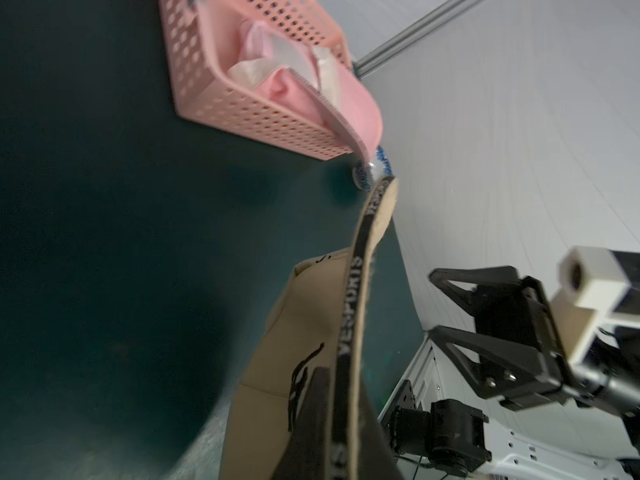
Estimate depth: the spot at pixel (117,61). I'd say 9.8 in.
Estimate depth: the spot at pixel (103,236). I'd say 8.6 in.
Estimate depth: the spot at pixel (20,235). I'd say 7.2 in.
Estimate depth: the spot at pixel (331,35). I'd say 18.1 in.
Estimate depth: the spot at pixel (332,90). I'd say 15.9 in.
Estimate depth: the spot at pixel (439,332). I'd say 8.8 in.
